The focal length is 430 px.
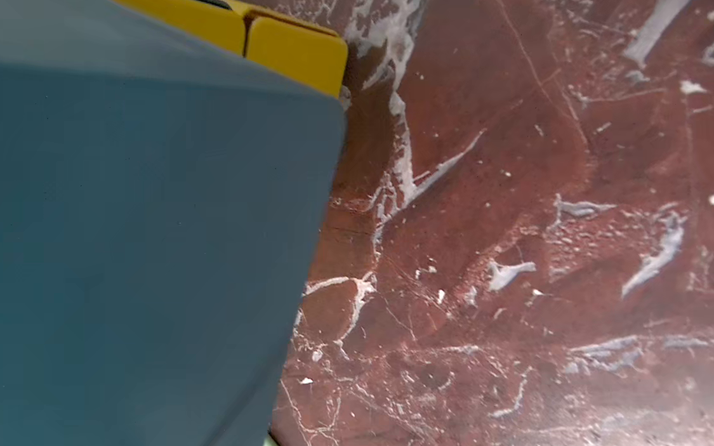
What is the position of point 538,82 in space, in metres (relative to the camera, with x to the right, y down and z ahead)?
(0.080, -0.057, 0.202)

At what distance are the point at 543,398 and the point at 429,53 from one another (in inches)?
6.86

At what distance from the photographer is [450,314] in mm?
241

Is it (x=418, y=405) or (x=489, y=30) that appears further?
(x=418, y=405)

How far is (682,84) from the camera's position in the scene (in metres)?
0.171

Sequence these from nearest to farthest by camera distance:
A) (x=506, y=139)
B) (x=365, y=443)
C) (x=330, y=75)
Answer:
(x=506, y=139) < (x=330, y=75) < (x=365, y=443)

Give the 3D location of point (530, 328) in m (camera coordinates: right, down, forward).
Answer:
(0.086, 0.050, 0.215)

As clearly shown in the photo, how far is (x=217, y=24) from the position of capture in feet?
0.620

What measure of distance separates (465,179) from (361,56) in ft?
0.302

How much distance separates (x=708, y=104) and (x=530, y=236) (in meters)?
0.077

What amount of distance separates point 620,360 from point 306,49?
0.674ft

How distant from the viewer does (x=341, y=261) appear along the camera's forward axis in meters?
0.287

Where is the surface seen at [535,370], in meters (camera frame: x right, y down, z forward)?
(0.090, 0.071, 0.216)

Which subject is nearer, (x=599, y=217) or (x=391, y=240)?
(x=599, y=217)

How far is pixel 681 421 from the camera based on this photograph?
180 mm

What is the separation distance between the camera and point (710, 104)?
167mm

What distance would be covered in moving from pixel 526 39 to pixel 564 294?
0.109 m

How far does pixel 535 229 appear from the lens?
0.684ft

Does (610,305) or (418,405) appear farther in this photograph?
(418,405)

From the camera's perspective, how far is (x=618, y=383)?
0.193m

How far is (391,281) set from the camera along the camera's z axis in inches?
10.39

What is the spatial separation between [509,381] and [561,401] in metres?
0.026

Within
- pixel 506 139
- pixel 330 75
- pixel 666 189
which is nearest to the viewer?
pixel 666 189
